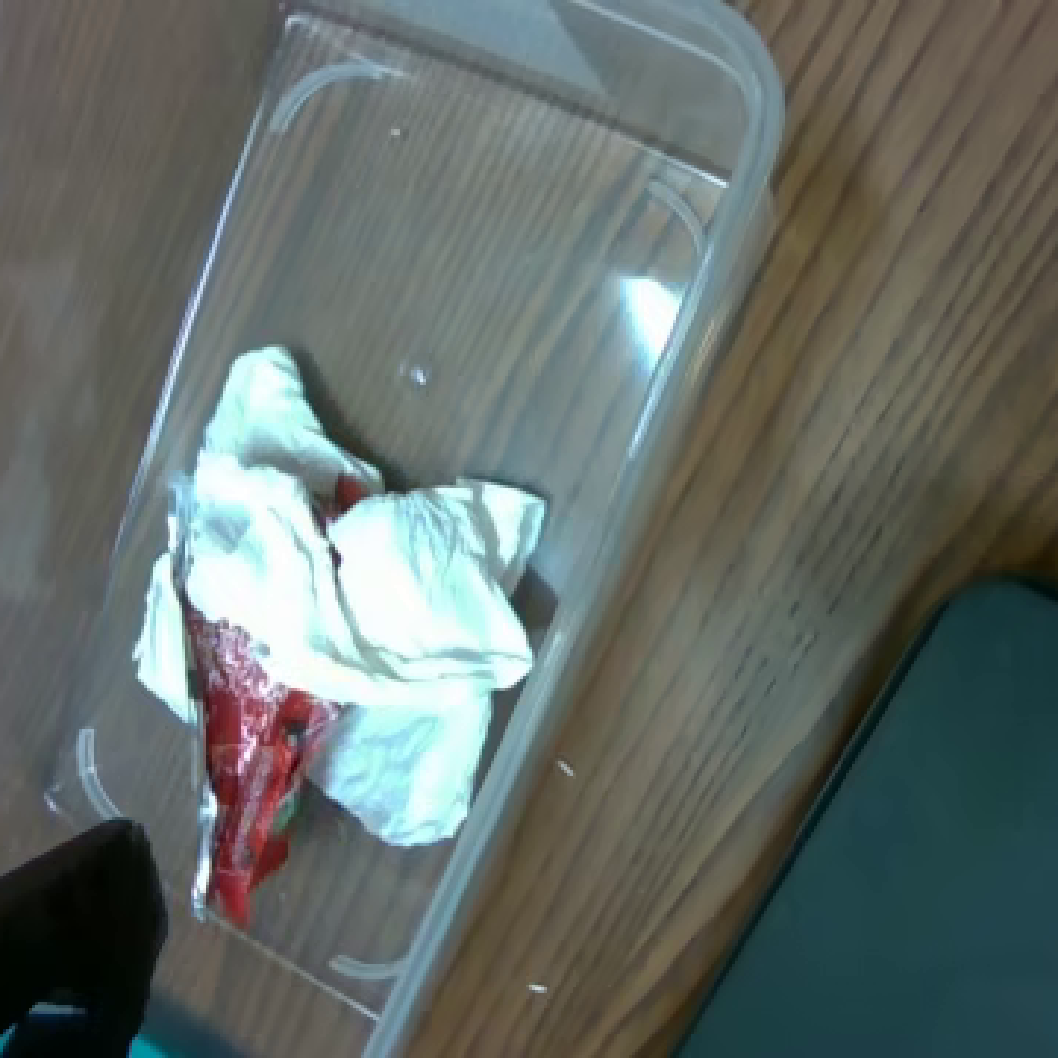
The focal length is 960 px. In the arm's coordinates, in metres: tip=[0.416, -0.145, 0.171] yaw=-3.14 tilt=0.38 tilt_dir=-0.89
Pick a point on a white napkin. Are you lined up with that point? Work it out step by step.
White napkin: pixel (389, 633)
Where the gripper would land: (771, 570)
Error right in the image ≈ -0.100 m
Error up in the image ≈ -0.017 m
Image right, in the arm's axes = (cos(yaw), sin(yaw)) = (cos(-3.14), sin(-3.14)) = (-1.000, -0.002)
Image up, in the arm's axes = (-sin(yaw), cos(yaw)) = (0.002, -1.000)
Move = error right × image right + error up × image up = -0.100 × (-1.000, -0.002) + (-0.017) × (0.002, -1.000) = (0.100, 0.017) m
Goal = tip + move = (0.416, -0.145) + (0.100, 0.017) = (0.516, -0.128) m
Distance to move = √(0.100² + 0.017²) = 0.101 m
Lined up (within 0.02 m)? 0.101 ≥ 0.02, so no
